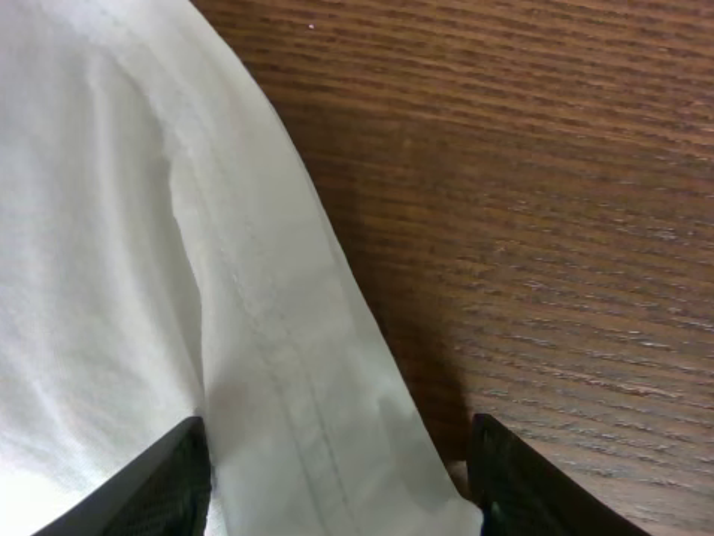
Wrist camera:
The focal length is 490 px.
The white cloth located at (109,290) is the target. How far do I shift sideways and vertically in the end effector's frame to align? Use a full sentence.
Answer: Aligning the claw with the white cloth located at (109,290) in the gripper's frame takes 4.8 cm left and 2.4 cm up.
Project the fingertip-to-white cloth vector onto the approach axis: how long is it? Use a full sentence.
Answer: The white cloth lies ahead of the gripper tips, along the gripper axis, by 1.7 cm.
